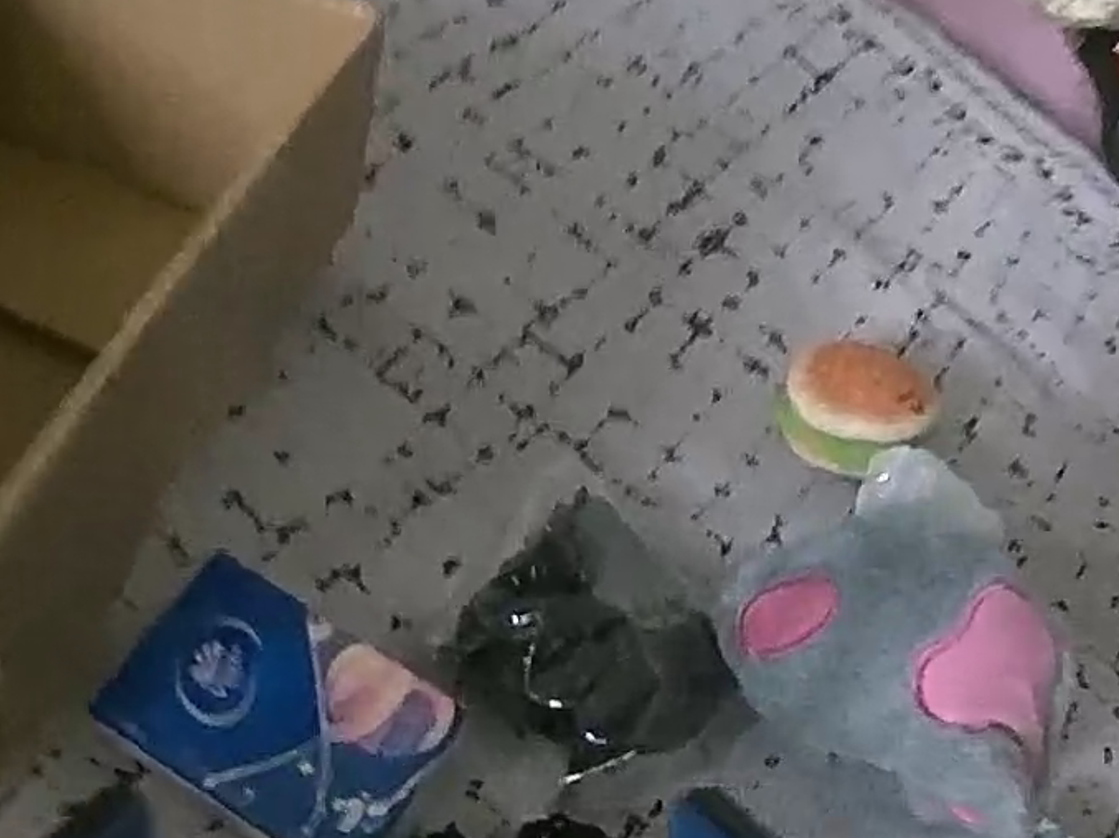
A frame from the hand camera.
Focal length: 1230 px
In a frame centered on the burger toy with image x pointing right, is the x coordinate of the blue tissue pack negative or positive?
negative
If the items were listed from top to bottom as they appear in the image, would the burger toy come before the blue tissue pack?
yes
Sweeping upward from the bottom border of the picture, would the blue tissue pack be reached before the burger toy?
yes
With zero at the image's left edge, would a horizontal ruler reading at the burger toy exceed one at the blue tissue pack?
yes
